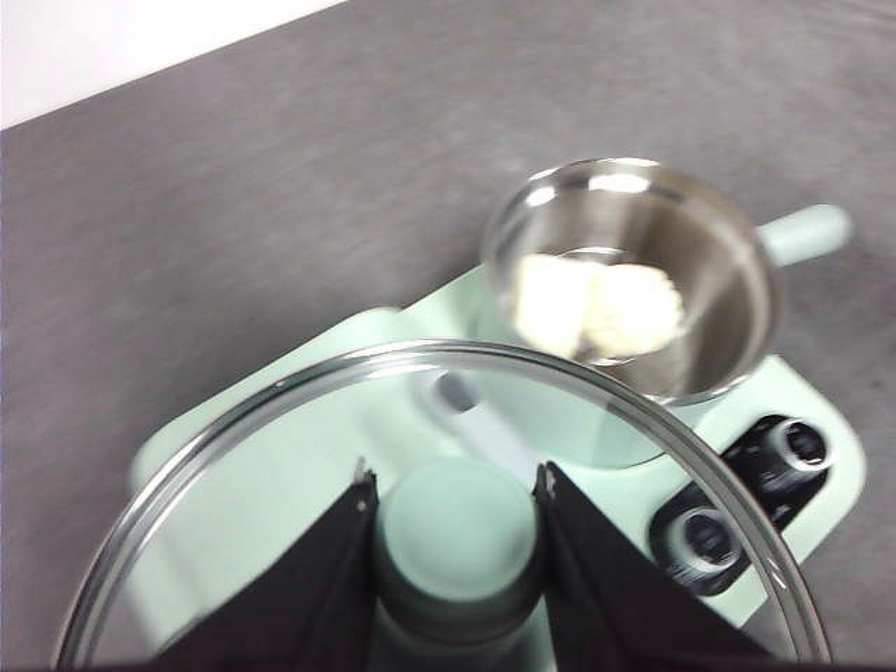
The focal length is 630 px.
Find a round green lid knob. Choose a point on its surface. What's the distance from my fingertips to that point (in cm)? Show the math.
Where the fingertips would meet: pixel (463, 489), depth ≈ 12.3 cm
Round green lid knob: pixel (455, 538), depth ≈ 9.8 cm
Forward = object depth − fingertip depth = 9.8 − 12.3 = -2.5 cm
Right of the fingertips ≈ -0.1 cm
Down from the fingertips ≈ 0.1 cm
Straight-line distance = √(forward² + right² + down²) = √((-2.5)² + (-0.1)² + 0.1²) = 2.5 cm
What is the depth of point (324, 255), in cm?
49.6
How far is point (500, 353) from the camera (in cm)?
18.2
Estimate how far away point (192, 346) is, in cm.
44.7
